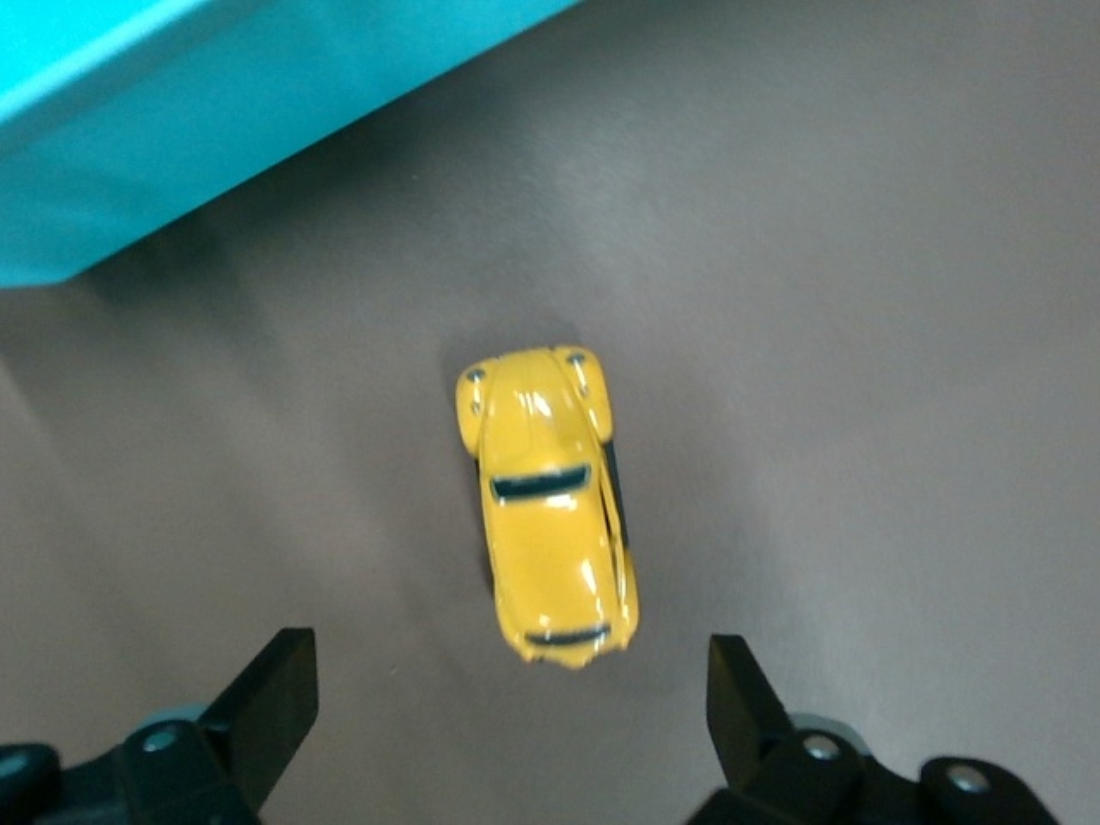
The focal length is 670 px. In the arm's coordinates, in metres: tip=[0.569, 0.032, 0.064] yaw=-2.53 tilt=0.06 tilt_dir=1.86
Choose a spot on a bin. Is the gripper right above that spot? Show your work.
Bin: at (207, 121)
Where the gripper would land: (523, 605)
Offset right in the picture ≈ -0.068 m
Offset up in the picture ≈ 0.132 m
Picture right, in the arm's axes = (cos(yaw), sin(yaw)) = (cos(-2.53), sin(-2.53)) = (-0.819, -0.574)
Picture up, in the arm's axes = (-sin(yaw), cos(yaw)) = (0.574, -0.819)
Move = offset right · picture right + offset up · picture up = -0.068 · (-0.819, -0.574) + 0.132 · (0.574, -0.819) = (0.131, -0.069) m
Goal = tip + move = (0.569, 0.032) + (0.131, -0.069) = (0.700, -0.037) m
Distance to move = √(0.131² + (-0.069)²) = 0.148 m
Lined up (within 0.02 m)? 0.148 ≥ 0.02, so no
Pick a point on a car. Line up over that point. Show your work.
Car: at (547, 516)
Where the gripper would land: (523, 605)
Offset right in the picture ≈ 0.007 m
Offset up in the picture ≈ 0.028 m
Picture right, in the arm's axes = (cos(yaw), sin(yaw)) = (cos(-2.53), sin(-2.53)) = (-0.819, -0.574)
Picture up, in the arm's axes = (-sin(yaw), cos(yaw)) = (0.574, -0.819)
Move = offset right · picture right + offset up · picture up = 0.007 · (-0.819, -0.574) + 0.028 · (0.574, -0.819) = (0.010, -0.027) m
Goal = tip + move = (0.569, 0.032) + (0.010, -0.027) = (0.579, 0.005) m
Distance to move = √(0.010² + (-0.027)²) = 0.029 m
Lined up to begin with (within 0.02 m)? 0.029 ≥ 0.02, so no
